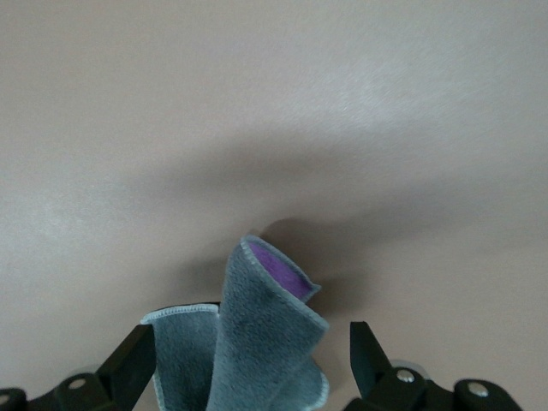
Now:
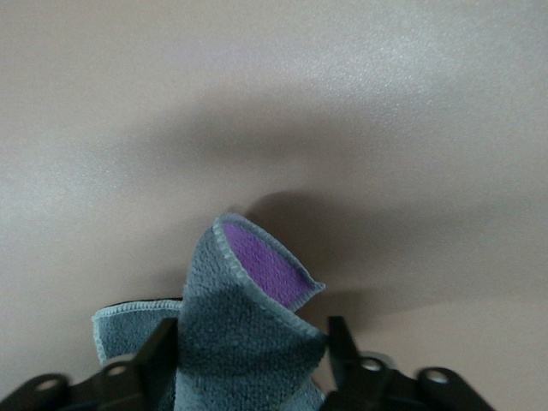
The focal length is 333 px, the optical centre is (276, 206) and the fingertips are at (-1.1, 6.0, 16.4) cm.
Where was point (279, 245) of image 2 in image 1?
[285, 257]
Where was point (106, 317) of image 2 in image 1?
[153, 319]
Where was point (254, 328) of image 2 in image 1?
[273, 310]
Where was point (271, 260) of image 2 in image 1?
[280, 270]
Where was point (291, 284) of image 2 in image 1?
[295, 287]
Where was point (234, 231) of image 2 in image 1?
[255, 245]
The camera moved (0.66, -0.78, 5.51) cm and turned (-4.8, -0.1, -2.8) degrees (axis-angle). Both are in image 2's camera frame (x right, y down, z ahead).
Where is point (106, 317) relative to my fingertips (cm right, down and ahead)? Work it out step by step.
Same point in image 1: (153, 319)
Lens distortion: small
With the camera's turn undone = (153, 319) rotated by (4.8, 0.1, 2.8) degrees = (152, 283)
Shift in x = 152 - 106 = 46 px
Pixels from centre = 152 - 276 = -124 px
Depth = (focal length * move right - pixels from centre * move ahead) / shift = (333 * 0.66 - (-124) * 5.51) / 46 = (219.78 - (-683.24)) / 46 = 903.02 / 46 = 19.6 cm
Right of the camera = (x - centre x) * depth / focal length = (106 - 276) * 19.6 / 333 = -10.0 cm
Down from the camera = (y - centre y) * depth / focal length = (317 - 206) * 19.6 / 333 = 6.5 cm
From the fingertips = (right, down, depth) - fingertips = (-10.0, 6.5, 19.6) - (-1.1, 6.0, 16.4) = (-8.9, 0.5, 3.2) cm
Between the fingers? no
